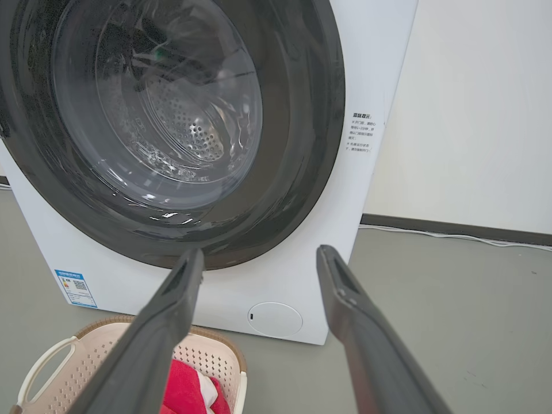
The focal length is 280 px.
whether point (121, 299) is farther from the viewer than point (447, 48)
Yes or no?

No.

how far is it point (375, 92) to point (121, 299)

0.653 metres.

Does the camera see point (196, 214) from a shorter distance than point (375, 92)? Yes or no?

No.

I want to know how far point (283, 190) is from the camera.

0.410 metres.

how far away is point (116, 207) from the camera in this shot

0.471 metres.

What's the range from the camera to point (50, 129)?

0.420 metres.

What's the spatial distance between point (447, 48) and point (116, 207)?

0.928 metres.

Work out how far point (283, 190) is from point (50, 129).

0.374 metres.

